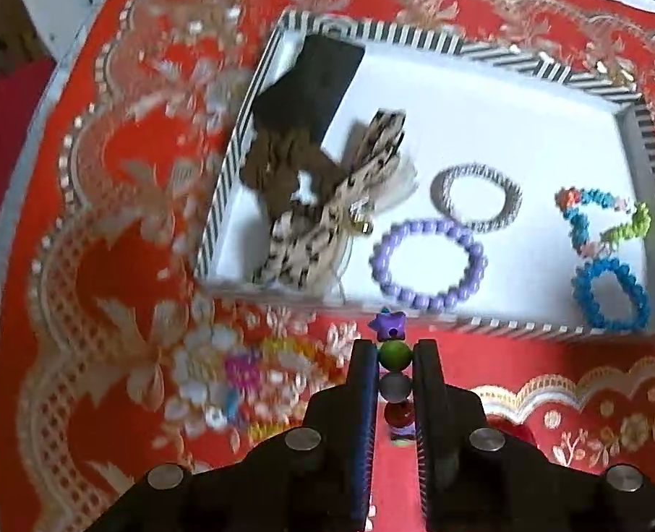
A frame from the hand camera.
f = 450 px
Along the camera's viewing axis, point (450, 247) is 0.28 m out.
The depth of point (585, 157) is 0.32 m.
The distance from point (450, 247) to point (479, 9) is 0.28 m.
